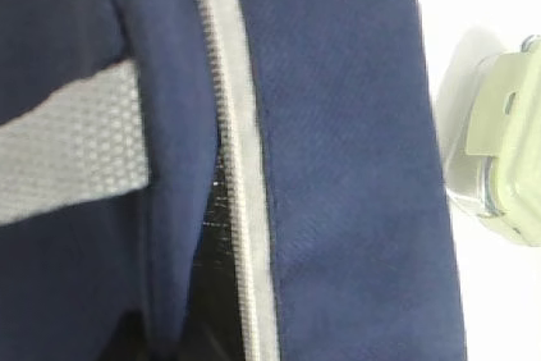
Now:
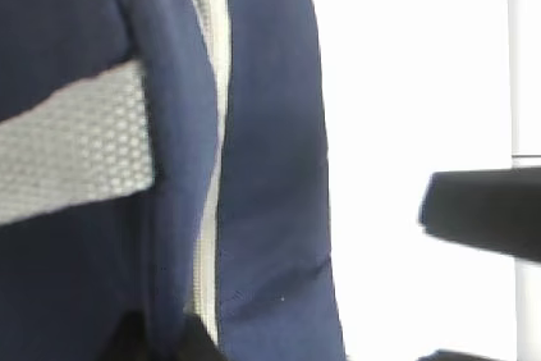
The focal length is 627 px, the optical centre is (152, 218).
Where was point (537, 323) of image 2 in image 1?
out of view
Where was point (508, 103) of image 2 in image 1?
out of view
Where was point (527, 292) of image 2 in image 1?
out of view
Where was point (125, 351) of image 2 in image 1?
on the gripper
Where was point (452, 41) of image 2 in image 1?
out of view
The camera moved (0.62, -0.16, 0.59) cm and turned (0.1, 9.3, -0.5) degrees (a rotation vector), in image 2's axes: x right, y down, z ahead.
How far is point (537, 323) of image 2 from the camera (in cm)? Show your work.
Same point in image 1: out of view, so can't triangulate
Depth by eye ≈ 77.6 cm
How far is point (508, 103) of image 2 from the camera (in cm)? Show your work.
Same point in image 1: out of view, so can't triangulate
Depth by eye ≈ 70.7 cm
